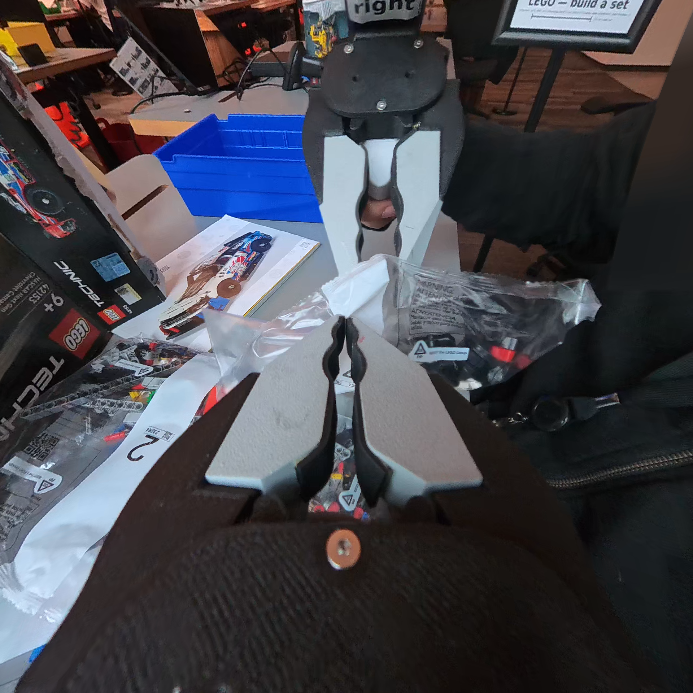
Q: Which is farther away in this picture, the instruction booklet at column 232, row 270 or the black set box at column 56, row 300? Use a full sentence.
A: When the instruction booklet at column 232, row 270 and the black set box at column 56, row 300 are compared by camera distance, the farther is the instruction booklet.
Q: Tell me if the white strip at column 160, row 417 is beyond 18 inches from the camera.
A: no
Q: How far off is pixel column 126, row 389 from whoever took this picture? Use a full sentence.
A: The distance between the lens and pixel column 126, row 389 is 9.7 inches.
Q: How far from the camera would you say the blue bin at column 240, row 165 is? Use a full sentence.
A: The depth of the blue bin at column 240, row 165 is 17.1 inches.
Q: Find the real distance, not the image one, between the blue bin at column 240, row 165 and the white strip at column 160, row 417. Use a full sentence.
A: As the crow flies, the blue bin at column 240, row 165 to the white strip at column 160, row 417 is 15.2 inches.
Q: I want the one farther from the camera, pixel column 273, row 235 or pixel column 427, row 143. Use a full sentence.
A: Of pixel column 273, row 235 and pixel column 427, row 143, the camera is farther from pixel column 273, row 235.
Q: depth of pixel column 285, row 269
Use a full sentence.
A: Seen from the camera, pixel column 285, row 269 lies at a depth of 16.3 inches.
